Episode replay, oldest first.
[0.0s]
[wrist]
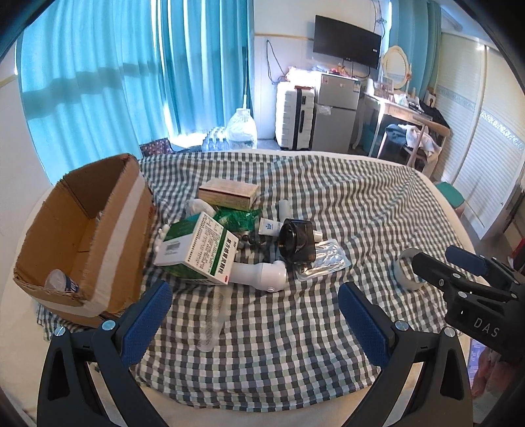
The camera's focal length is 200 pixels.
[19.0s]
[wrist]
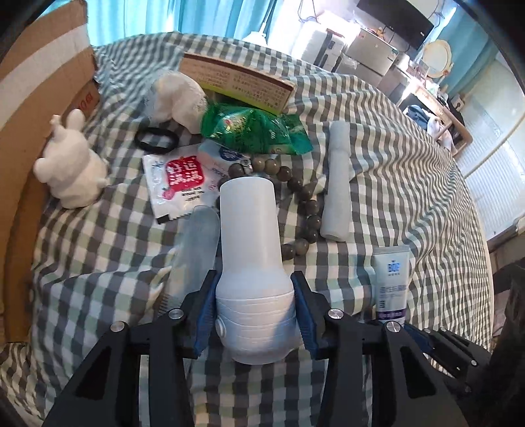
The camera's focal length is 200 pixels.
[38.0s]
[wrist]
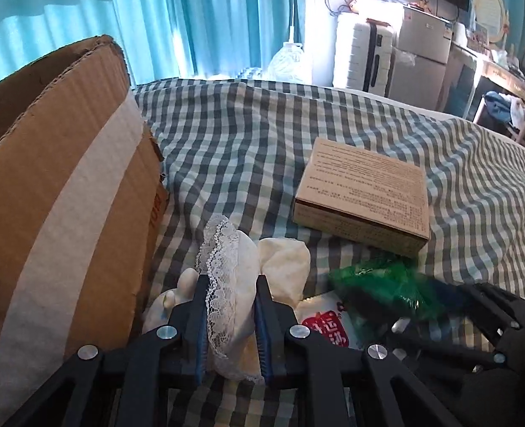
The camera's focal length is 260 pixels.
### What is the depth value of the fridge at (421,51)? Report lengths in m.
about 1.121 m

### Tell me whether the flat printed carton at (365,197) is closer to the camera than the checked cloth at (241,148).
yes

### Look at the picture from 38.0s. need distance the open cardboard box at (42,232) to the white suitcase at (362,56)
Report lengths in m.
about 1.624 m

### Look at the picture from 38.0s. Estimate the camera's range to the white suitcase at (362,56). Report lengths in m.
about 1.223 m

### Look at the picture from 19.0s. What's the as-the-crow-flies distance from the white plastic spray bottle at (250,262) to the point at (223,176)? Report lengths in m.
about 0.077 m

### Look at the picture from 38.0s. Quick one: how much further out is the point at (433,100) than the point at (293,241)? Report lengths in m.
about 1.193 m

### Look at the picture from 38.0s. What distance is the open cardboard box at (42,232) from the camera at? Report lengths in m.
about 0.064 m

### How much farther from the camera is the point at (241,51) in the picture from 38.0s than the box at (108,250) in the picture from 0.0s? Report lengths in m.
1.481 m

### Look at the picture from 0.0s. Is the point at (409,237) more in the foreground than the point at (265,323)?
no

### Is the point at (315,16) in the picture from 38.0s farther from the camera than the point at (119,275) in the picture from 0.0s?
yes

